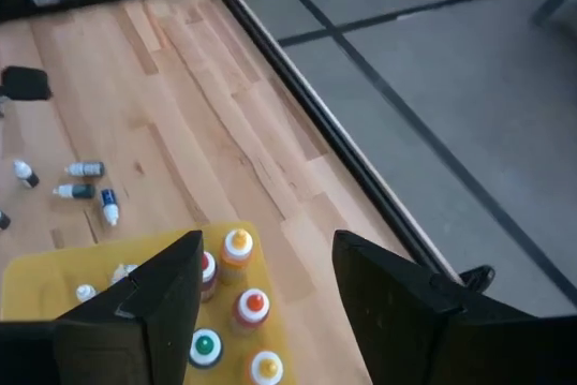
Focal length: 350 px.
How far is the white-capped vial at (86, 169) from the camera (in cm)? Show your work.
Physical span: about 5.0 cm
Endpoints: (65, 169), (104, 169)
Span in pixels = 104 - 65 = 39 px
Distance from the camera = focal length * physical span / span in pixels = 350 * 5.0 / 39 = 44.9 cm
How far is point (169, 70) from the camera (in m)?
0.580
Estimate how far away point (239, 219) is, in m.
0.462
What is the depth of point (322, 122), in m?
0.544
